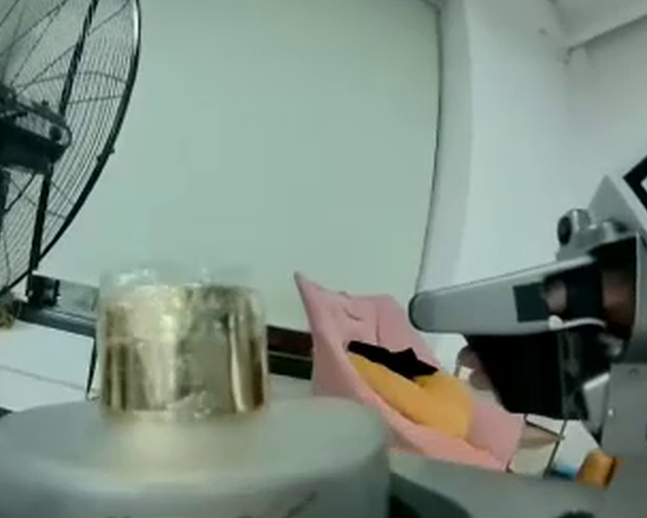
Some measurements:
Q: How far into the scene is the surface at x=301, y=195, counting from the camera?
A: approx. 1.411 m
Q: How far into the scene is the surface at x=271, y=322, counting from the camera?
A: approx. 1.384 m
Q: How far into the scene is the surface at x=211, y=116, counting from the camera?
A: approx. 1.245 m
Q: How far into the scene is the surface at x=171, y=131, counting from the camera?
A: approx. 1.180 m
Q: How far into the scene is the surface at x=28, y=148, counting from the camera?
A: approx. 0.441 m
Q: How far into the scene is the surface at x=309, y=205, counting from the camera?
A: approx. 1.428 m
